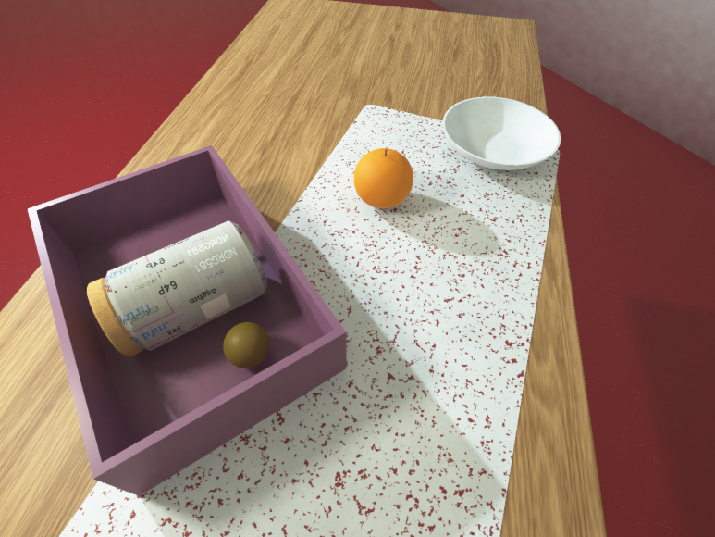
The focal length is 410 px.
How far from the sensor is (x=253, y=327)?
37.7 cm

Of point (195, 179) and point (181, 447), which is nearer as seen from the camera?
point (181, 447)

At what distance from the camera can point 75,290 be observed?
40.9cm

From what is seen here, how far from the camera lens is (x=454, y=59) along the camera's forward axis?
2.556 ft

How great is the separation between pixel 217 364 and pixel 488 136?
50.5cm

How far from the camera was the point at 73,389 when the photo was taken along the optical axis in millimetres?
304

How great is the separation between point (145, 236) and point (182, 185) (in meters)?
0.077

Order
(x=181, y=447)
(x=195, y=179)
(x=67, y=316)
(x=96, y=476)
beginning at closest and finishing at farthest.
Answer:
(x=96, y=476), (x=181, y=447), (x=67, y=316), (x=195, y=179)

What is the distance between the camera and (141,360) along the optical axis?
39.5 cm

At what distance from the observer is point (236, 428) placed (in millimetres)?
345

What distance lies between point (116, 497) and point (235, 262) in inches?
8.40

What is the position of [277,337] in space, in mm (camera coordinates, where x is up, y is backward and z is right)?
(-70, -413, -82)

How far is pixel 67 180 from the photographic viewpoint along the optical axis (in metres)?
1.912

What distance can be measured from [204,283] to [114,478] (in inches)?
6.30

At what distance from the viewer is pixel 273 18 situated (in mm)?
876

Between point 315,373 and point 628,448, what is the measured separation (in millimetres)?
1308

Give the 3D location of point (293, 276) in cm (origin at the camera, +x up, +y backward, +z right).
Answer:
(-0.7, -38.3, -6.1)

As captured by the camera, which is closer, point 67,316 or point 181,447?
point 181,447

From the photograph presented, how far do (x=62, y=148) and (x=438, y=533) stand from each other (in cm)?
248.4

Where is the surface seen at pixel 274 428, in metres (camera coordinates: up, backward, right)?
(-0.143, -0.363, -0.075)

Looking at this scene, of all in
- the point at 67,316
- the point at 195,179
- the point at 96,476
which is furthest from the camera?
the point at 195,179

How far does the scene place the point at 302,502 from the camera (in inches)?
12.95
